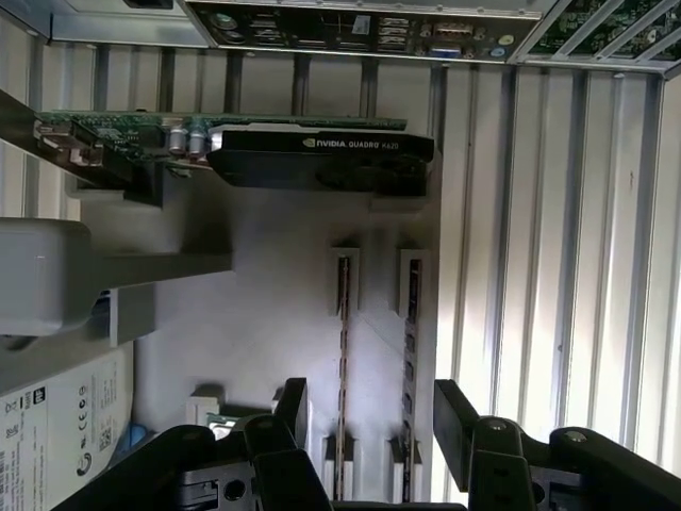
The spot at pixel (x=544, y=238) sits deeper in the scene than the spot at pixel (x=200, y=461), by 13.7 cm.
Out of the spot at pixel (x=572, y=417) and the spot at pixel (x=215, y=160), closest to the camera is the spot at pixel (x=215, y=160).
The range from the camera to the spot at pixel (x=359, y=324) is 23.4 cm.
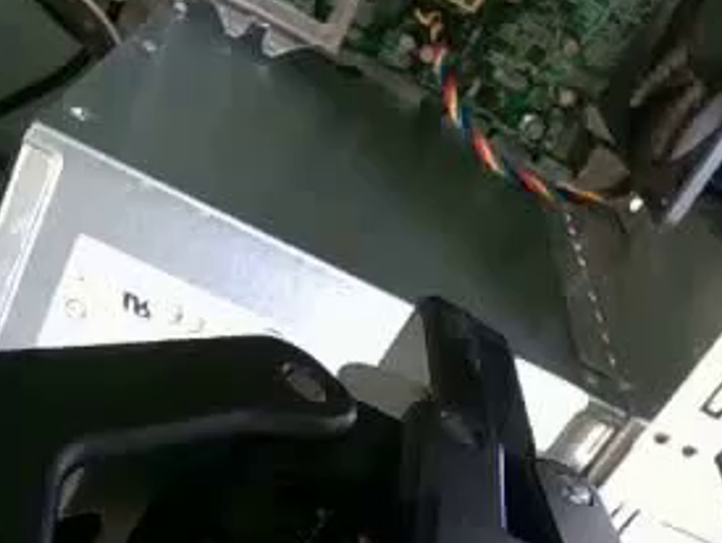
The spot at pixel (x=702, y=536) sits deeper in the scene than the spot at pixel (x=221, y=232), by 7.6 cm.
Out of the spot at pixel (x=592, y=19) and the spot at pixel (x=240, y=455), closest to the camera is the spot at pixel (x=240, y=455).
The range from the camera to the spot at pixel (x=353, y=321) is 22.3 cm.
